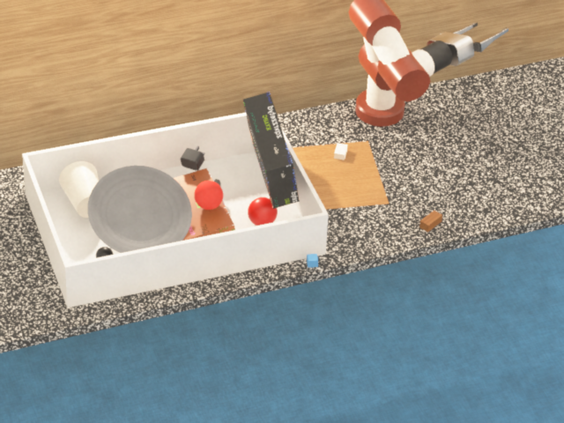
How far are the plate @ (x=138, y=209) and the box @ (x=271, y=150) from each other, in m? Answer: 0.33 m
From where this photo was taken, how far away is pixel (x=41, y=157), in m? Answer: 4.39 m
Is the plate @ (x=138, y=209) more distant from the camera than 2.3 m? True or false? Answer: true
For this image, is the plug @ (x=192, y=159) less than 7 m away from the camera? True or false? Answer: true
